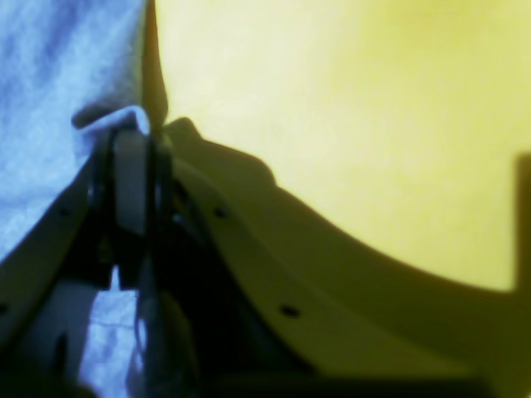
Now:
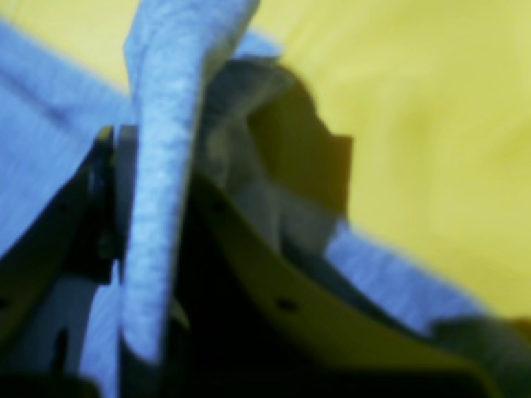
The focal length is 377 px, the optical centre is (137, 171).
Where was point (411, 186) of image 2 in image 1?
hidden
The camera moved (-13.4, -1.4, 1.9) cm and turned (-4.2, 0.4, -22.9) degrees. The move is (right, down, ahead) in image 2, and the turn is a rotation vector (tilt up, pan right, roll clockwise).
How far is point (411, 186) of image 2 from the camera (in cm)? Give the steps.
In image 1: hidden, so can't triangulate
Depth by eye ≈ 14.2 cm
